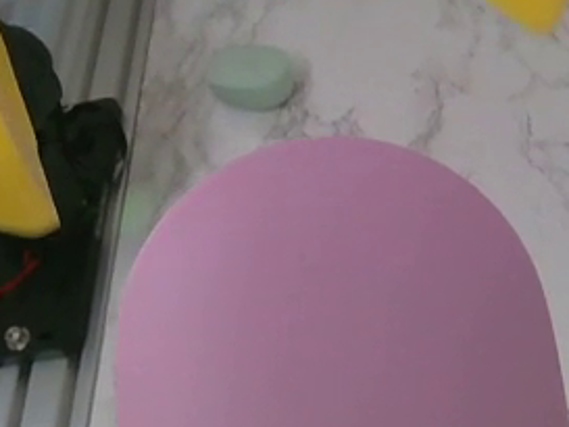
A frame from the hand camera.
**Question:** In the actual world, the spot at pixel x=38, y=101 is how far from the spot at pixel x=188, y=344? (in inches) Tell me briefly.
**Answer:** Roughly 15.8in in a straight line.

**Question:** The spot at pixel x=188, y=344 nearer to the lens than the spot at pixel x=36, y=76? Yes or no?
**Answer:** yes

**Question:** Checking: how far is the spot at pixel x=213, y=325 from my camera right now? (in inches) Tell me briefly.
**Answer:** About 2.9in.

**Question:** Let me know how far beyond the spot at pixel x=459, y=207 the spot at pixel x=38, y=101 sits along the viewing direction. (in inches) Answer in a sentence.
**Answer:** The gap is 14.8in.

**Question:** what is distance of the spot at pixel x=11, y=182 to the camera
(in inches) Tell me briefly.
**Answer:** Around 3.8in.

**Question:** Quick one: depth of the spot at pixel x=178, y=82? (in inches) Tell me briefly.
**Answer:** Maybe 23.3in.

